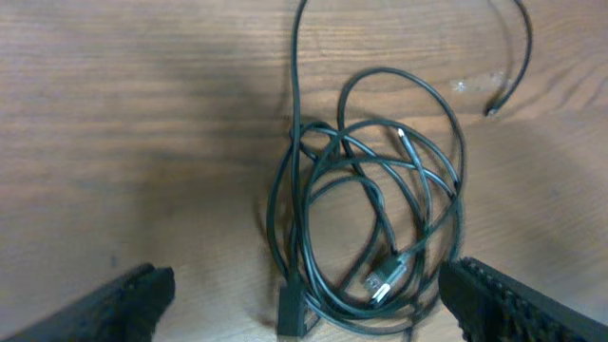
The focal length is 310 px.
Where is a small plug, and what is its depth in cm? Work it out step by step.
Position in the image: (383, 278)
Endpoints: (369, 294), (401, 262)
Apparent span = √((401 − 369)² + (294 − 262)²) = 45 px
True span ≈ 3.0 cm
Depth = focal length × true span ÷ apparent span = 310 × 3.0 ÷ 45 = 20.7 cm
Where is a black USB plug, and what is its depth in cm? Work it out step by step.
Position in the image: (292, 308)
Endpoints: (278, 308), (305, 308)
Apparent span = 305 − 278 = 27 px
True span ≈ 1.4 cm
Depth = focal length × true span ÷ apparent span = 310 × 1.4 ÷ 27 = 16.1 cm
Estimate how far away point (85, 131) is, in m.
0.181
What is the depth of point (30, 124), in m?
0.173
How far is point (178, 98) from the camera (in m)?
0.204
